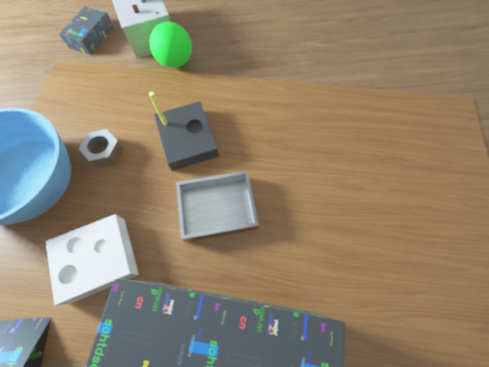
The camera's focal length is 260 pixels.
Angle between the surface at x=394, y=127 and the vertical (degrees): 90
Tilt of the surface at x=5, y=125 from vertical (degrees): 17
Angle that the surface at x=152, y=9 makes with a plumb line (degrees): 89
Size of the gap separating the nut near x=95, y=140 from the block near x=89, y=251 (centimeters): 7
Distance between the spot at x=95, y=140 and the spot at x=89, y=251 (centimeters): 13
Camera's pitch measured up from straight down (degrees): 22
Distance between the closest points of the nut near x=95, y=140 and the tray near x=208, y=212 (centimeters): 9
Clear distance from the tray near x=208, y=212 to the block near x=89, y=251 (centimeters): 5
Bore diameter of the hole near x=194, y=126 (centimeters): 2
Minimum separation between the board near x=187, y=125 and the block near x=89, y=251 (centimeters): 8
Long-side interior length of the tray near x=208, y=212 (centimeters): 7
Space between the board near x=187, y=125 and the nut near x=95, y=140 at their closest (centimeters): 5
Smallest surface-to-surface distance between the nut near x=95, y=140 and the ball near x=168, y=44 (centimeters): 12
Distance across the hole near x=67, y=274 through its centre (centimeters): 2
